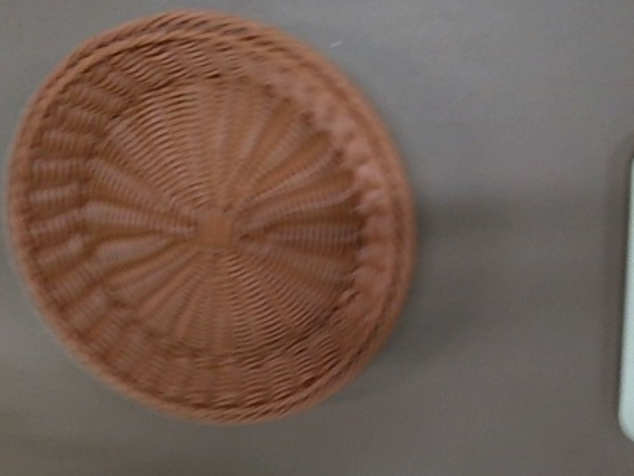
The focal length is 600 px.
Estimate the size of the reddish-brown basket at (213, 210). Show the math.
Real size ≈ 28.9 cm
Edges: (60, 65), (362, 368)
Size in the image = √((362 − 60)² + (368 − 65)²) = 428 px
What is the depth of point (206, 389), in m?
0.488
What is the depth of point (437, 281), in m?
0.485
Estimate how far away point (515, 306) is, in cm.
48.9
